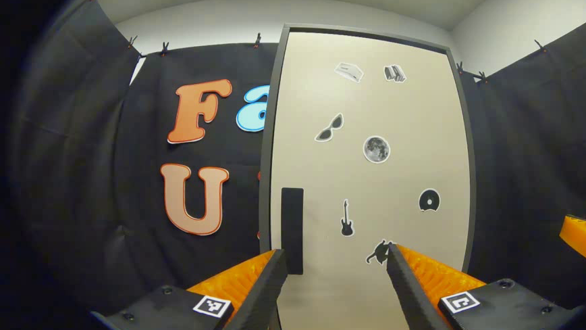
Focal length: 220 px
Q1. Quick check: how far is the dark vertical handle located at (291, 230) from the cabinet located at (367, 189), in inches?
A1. Approx. 5.2in

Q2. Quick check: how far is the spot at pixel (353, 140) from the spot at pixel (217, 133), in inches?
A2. Approx. 25.2in

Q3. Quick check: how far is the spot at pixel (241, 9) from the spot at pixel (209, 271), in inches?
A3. Approx. 81.8in

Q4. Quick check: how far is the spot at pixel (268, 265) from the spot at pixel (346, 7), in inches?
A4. Approx. 86.5in

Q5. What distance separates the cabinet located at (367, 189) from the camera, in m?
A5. Approx. 0.309m

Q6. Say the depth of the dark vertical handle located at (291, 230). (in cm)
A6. Approx. 28.4cm

